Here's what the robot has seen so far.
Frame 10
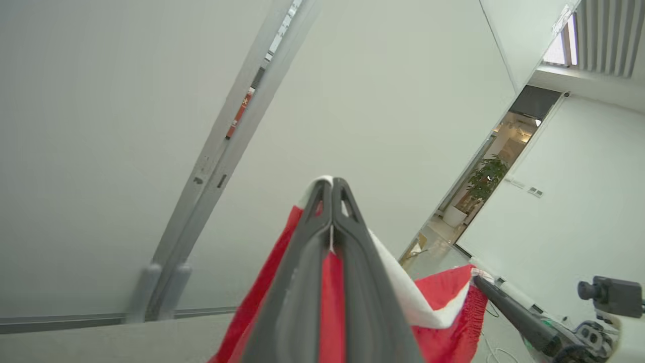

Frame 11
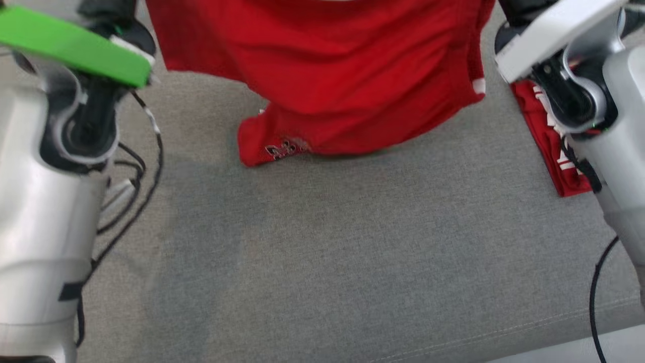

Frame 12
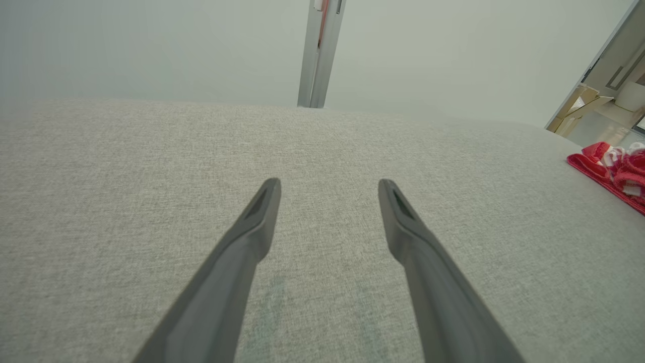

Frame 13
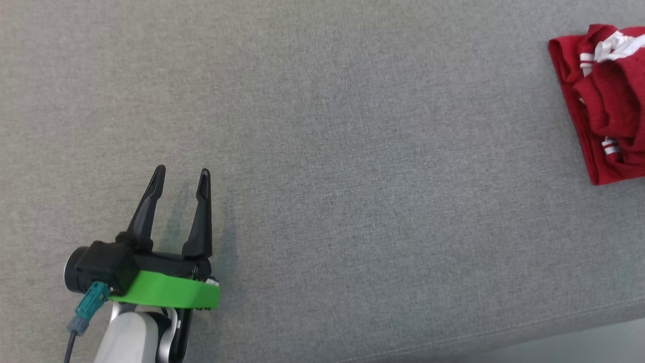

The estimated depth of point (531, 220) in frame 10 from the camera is 246.3cm.
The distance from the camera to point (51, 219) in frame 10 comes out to 42.3cm.
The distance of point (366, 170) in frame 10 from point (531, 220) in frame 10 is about 266.0cm.
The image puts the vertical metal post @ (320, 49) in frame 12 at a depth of 58.8cm.
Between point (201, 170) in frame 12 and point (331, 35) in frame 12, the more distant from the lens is point (331, 35) in frame 12.
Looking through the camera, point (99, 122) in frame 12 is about 22.5cm away.
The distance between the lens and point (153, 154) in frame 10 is 46.6cm.
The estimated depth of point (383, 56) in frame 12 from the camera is 63.4cm.
